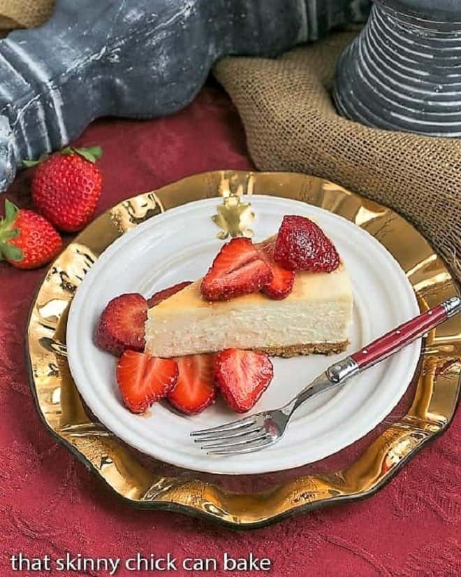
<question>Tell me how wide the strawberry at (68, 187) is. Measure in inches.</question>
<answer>1.7 inches</answer>
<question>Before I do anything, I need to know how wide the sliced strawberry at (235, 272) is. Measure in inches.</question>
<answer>1.1 inches</answer>
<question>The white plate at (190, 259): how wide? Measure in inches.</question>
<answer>7.8 inches</answer>
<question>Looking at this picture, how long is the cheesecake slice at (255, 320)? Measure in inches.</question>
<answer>4.5 inches</answer>
